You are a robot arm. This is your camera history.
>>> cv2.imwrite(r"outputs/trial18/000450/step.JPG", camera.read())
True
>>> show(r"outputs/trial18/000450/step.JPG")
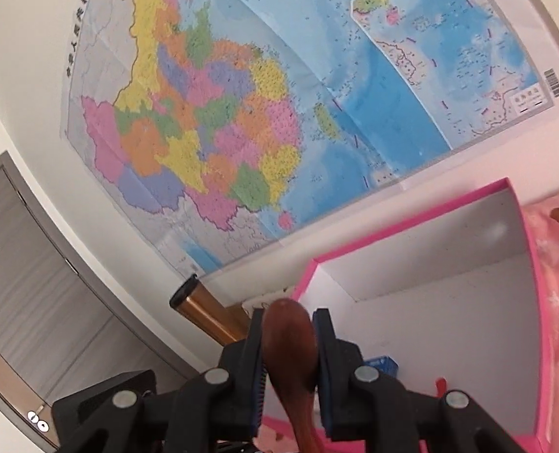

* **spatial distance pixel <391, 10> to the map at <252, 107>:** 21.3 cm
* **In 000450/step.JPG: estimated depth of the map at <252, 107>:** 37.2 cm
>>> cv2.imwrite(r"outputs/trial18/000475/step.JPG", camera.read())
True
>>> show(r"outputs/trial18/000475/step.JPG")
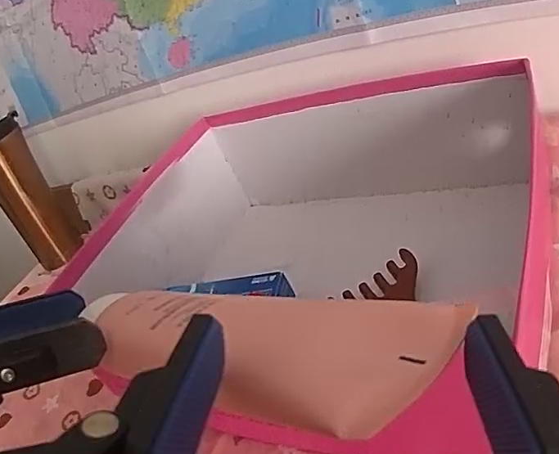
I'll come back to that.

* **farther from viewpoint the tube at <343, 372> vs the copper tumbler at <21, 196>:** the copper tumbler
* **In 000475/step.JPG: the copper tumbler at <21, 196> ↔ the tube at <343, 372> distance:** 55.9 cm
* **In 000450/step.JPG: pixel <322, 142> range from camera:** 35.5 cm
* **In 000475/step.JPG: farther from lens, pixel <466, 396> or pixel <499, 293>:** pixel <499, 293>
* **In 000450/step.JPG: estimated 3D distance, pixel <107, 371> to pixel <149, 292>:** 54.1 cm
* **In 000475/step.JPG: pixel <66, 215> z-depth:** 62.7 cm
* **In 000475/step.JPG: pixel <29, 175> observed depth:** 56.6 cm
